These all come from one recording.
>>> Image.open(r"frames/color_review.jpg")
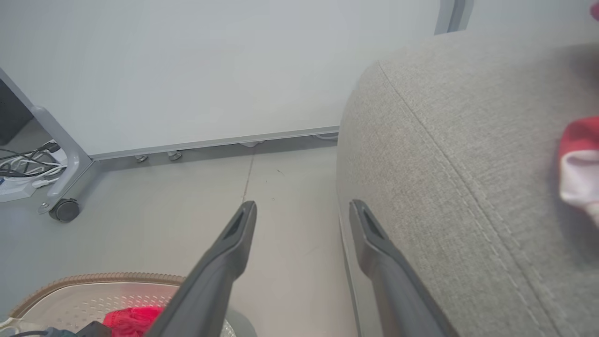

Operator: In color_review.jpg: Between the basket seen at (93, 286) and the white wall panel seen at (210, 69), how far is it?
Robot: about 461 mm
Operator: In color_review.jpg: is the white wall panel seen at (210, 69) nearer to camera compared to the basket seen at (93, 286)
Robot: no
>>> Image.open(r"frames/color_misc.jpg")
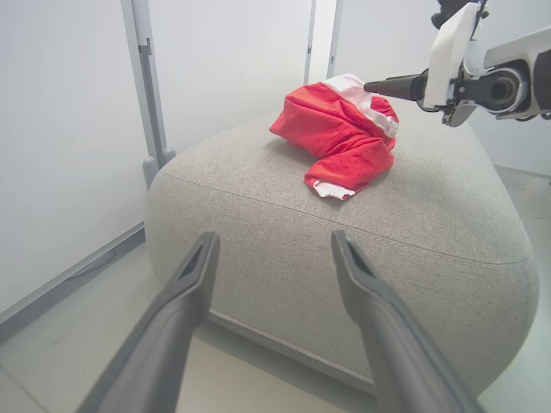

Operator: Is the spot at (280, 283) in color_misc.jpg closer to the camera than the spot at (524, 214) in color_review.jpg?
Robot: no
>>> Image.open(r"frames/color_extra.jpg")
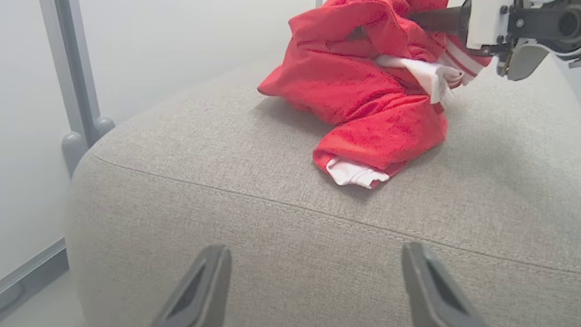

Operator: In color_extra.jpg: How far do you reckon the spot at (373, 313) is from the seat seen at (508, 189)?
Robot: about 149 mm
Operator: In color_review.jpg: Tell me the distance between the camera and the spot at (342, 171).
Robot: about 293 mm
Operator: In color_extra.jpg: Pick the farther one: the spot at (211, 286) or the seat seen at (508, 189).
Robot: the seat seen at (508, 189)
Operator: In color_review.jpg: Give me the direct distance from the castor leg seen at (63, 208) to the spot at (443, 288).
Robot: about 830 mm
